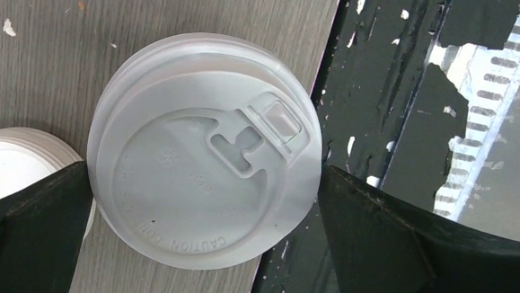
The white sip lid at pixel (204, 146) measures 77 millimetres across.
